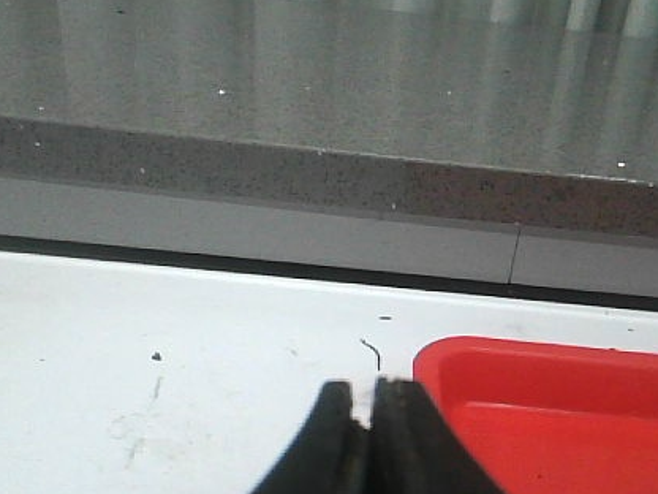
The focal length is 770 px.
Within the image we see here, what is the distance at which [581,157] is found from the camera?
0.539 meters

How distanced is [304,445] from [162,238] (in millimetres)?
469

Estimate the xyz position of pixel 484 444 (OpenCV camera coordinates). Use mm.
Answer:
(80, 101, 393)

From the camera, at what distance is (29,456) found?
1.214ft

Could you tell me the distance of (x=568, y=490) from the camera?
365 mm

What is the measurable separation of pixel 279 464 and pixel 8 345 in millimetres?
399

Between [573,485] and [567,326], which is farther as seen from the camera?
[567,326]

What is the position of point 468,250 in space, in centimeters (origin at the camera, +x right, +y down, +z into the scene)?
(9.8, 0.3, 53.7)

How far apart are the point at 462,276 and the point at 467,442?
176 mm

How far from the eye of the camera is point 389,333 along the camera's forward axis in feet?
1.603

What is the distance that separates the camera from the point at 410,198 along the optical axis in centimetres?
51.8

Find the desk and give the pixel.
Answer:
(106, 390)

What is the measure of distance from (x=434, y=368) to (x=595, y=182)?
188 mm

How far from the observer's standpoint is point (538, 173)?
19.75 inches

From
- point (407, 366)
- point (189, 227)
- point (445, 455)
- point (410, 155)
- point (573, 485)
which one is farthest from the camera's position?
point (189, 227)

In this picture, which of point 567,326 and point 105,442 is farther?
point 567,326

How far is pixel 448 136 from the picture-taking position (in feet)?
1.837

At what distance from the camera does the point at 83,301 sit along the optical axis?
0.499 meters
